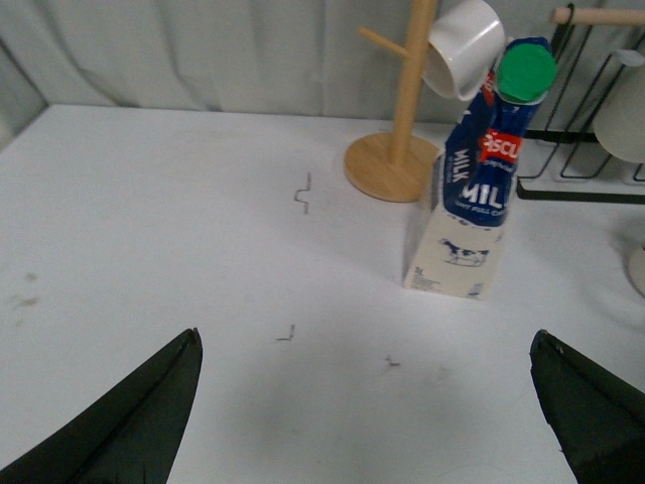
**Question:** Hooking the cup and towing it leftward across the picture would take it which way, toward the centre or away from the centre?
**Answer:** Toward the centre

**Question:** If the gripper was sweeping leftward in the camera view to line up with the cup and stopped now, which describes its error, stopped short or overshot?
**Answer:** Overshot

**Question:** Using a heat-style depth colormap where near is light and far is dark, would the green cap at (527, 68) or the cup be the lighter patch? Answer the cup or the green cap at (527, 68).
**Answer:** The green cap

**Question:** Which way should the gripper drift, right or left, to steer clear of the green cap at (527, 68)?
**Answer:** Left

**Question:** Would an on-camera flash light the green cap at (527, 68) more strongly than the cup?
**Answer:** Yes

